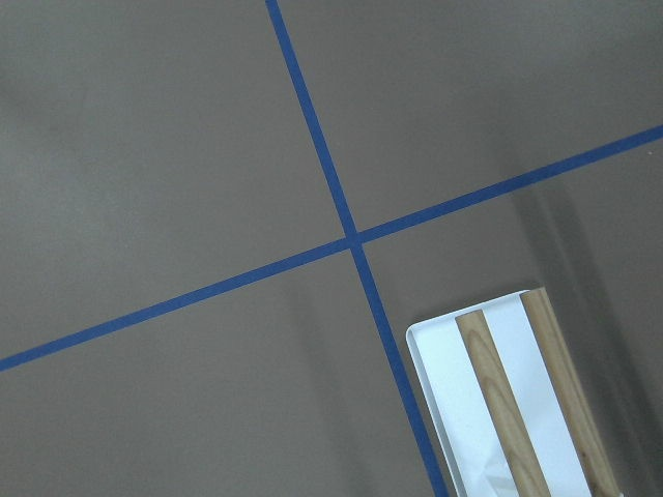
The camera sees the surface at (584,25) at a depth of 15.8 inches.
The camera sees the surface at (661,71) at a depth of 15.2 inches.
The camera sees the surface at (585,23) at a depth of 15.8 inches.
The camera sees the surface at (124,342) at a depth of 16.6 inches.
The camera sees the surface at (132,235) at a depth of 17.1 inches.
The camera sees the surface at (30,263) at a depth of 17.5 inches.
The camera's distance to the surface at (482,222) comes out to 15.4 inches.
